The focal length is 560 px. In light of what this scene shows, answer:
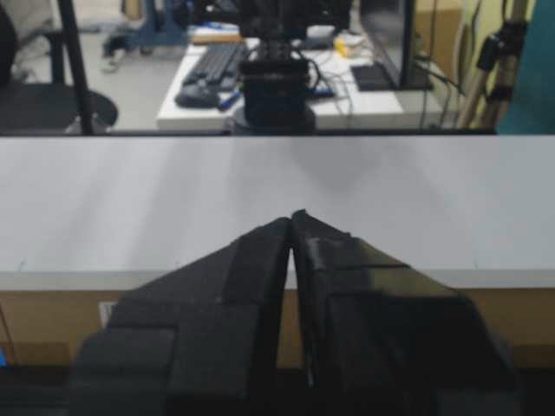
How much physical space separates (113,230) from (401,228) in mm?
223

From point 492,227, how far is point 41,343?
0.368m

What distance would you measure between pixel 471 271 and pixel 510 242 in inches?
2.23

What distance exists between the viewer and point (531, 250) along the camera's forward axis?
1.352ft

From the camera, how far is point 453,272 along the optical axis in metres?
0.390

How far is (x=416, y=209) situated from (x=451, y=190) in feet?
0.168

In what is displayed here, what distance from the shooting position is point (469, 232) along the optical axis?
0.434 m

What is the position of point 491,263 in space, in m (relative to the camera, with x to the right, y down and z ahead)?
(0.153, 0.034, 0.396)

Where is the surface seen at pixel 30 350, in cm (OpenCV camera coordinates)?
(-19.5, 10.8, 45.1)

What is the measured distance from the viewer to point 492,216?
0.456 m

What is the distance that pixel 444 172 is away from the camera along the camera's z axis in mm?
523

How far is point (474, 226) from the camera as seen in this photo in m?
0.442

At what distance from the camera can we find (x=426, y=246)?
16.31 inches

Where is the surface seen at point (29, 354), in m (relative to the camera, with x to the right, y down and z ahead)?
(-0.197, 0.112, 0.453)

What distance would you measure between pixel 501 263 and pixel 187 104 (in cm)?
100.7

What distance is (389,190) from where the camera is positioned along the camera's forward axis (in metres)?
0.491

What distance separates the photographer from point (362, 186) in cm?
49.7

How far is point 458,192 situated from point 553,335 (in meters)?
0.138
